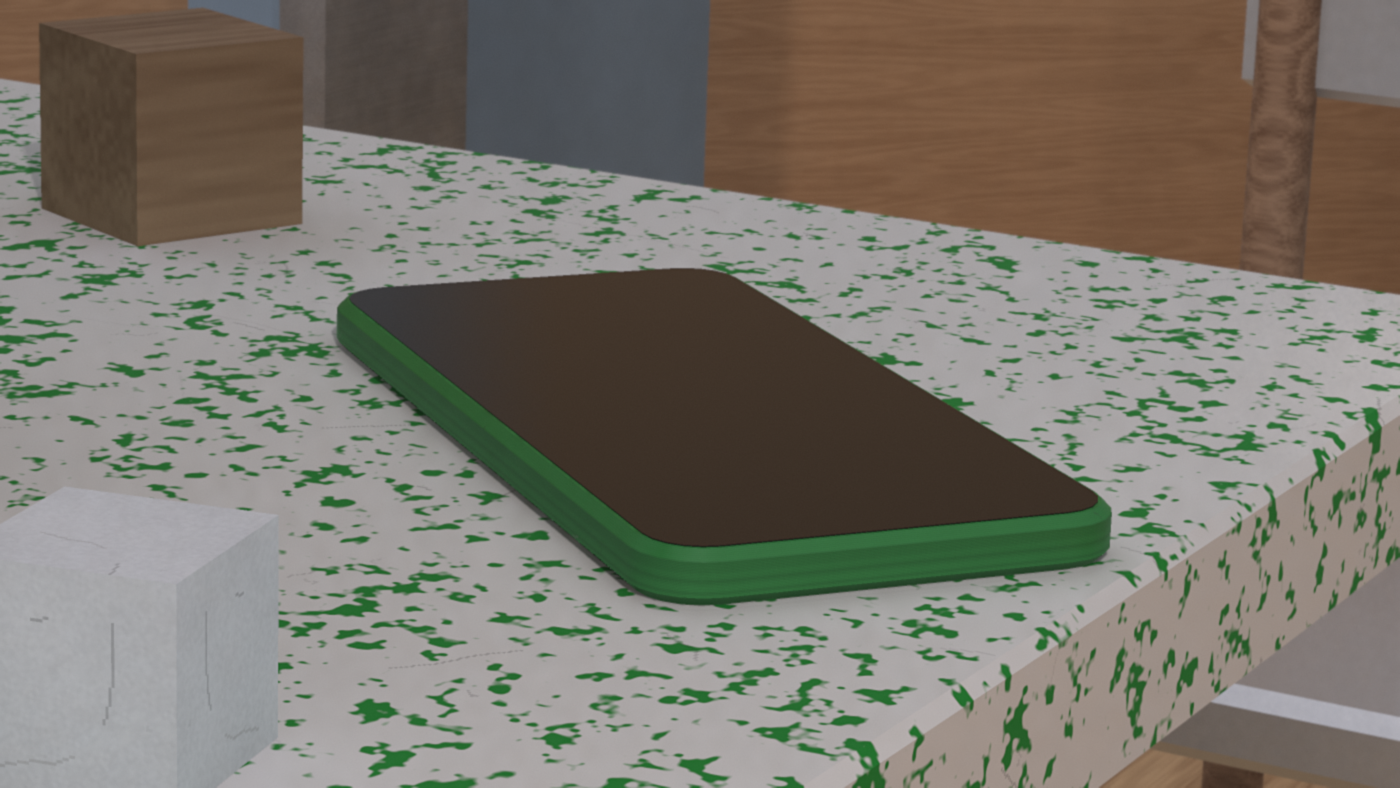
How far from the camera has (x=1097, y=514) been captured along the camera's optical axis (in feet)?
1.73

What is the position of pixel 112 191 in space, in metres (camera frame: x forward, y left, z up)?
(0.696, 0.107, 0.037)

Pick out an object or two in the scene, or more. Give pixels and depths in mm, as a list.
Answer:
- phone [718,437]: 555 mm

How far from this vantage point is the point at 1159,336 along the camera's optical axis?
65.3 cm

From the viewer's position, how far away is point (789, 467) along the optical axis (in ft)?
1.78

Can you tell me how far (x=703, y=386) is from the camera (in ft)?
1.91

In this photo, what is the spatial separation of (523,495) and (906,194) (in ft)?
8.61

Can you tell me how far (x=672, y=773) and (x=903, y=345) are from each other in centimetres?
20.5

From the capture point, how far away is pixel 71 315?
642 millimetres

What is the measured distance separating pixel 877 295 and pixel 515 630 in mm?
194

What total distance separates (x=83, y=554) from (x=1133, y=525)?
17.7 cm

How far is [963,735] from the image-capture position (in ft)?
1.57

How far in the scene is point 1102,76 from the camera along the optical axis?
3.18 m

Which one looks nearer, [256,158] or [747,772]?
[747,772]

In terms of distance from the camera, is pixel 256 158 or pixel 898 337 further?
pixel 256 158

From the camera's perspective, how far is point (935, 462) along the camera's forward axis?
0.55 m

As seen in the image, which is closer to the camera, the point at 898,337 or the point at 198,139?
the point at 898,337

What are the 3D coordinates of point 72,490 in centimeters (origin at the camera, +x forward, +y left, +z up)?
(45.4, 7.5, -1.2)
